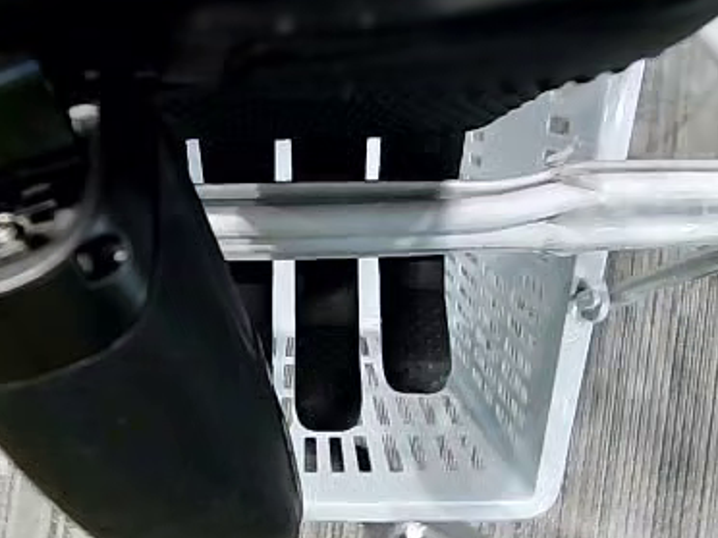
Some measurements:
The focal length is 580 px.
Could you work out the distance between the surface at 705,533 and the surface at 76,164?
72.5 centimeters
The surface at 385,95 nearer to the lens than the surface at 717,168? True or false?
true
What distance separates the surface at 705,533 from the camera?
61.1 centimeters
